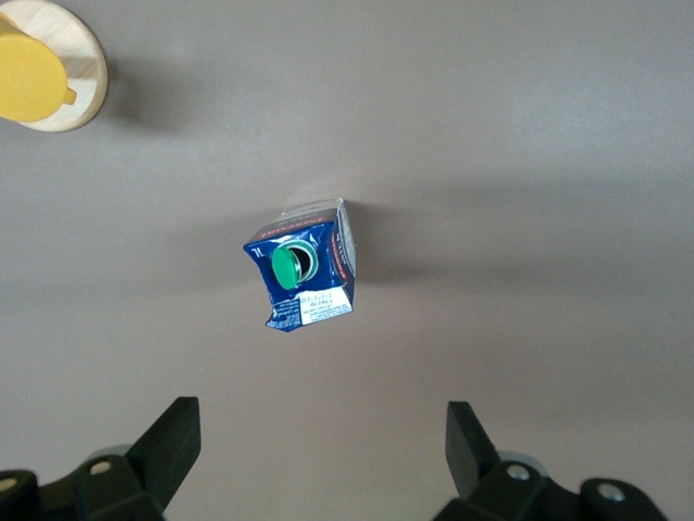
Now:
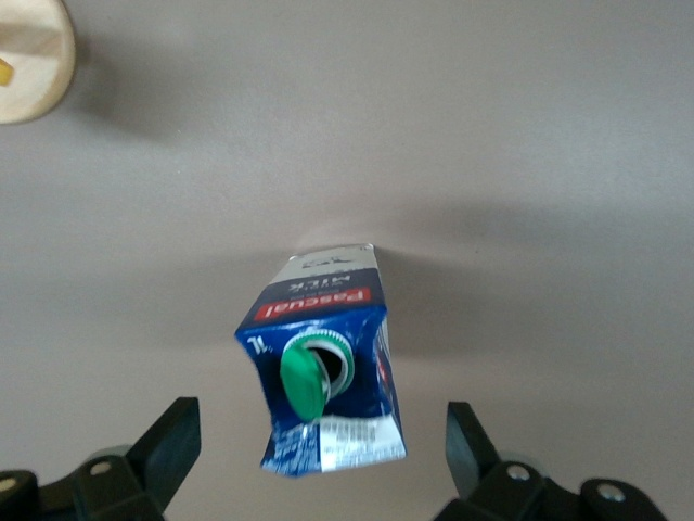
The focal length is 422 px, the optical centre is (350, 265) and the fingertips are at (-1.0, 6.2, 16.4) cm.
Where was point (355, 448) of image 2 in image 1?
[321, 309]
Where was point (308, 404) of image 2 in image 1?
[289, 279]
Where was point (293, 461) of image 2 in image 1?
[285, 321]
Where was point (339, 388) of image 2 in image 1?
[309, 273]
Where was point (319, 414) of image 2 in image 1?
[295, 284]
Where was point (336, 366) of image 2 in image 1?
[306, 260]
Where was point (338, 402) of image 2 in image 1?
[309, 283]
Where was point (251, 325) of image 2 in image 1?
[252, 241]
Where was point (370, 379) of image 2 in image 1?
[327, 266]
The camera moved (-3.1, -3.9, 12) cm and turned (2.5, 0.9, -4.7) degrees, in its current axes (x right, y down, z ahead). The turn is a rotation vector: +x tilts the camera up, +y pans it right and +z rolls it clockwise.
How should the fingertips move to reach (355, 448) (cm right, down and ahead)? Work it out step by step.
Same point in image 1: (321, 309)
Lens distortion: small
Corrected for the turn = (321, 309) rotated by (-2.5, -0.9, 4.7) degrees = (310, 325)
Parallax in y = 325 - 448 = -123 px
Pixels from centre = 325 - 265 = 60 px
Depth = (focal length * move down - pixels from centre * move ahead) / parallax = (422 * (-3.9) - 60 * 12) / (-123) = (-1645.8 - 720) / (-123) = -2365.8 / (-123) = 19.2 cm
Right of the camera = (x - centre x) * depth / focal length = (355 - 350) * 19.2 / 422 = 0.2 cm
Down from the camera = (y - centre y) * depth / focal length = (448 - 265) * 19.2 / 422 = 8.3 cm
From the fingertips = (right, down, depth) - fingertips = (0.2, 8.3, 19.2) - (-1.0, 6.2, 16.4) = (1.2, 2.1, 2.8) cm
Would the fingertips close on that exact spot? no
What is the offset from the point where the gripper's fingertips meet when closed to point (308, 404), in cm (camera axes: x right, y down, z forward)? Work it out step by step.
Same point in image 1: (289, 279)
Lens distortion: small
Corrected for the turn = (289, 279) rotated by (-2.5, -0.9, 4.7) degrees = (280, 292)
Parallax in y = 292 - 404 = -112 px
Pixels from centre = 292 - 265 = 27 px
Depth = (focal length * move down - pixels from centre * move ahead) / parallax = (422 * (-3.9) - 27 * 12) / (-112) = (-1645.8 - 324) / (-112) = -1969.8 / (-112) = 17.6 cm
Right of the camera = (x - centre x) * depth / focal length = (308 - 350) * 17.6 / 422 = -1.8 cm
Down from the camera = (y - centre y) * depth / focal length = (404 - 265) * 17.6 / 422 = 5.8 cm
From the fingertips = (right, down, depth) - fingertips = (-1.8, 5.8, 17.6) - (-1.0, 6.2, 16.4) = (-0.8, -0.4, 1.2) cm
Would the fingertips close on that exact spot? maybe
